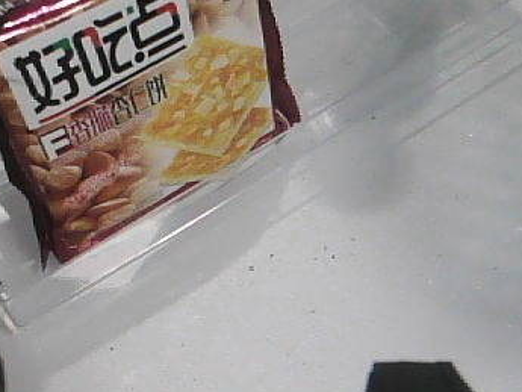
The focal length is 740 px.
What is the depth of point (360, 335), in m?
0.342
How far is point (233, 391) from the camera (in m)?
0.331
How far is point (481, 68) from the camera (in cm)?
41.9
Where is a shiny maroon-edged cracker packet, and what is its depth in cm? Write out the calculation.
Location: (124, 80)
Endpoints: (0, 148), (270, 8)
Size in pixels = √((270 - 0)² + (148 - 8)²) = 304 px
Physical size ≈ 13.3 cm
Depth = focal length · physical size / size in pixels = 740 · 13.3 / 304 = 32.4 cm
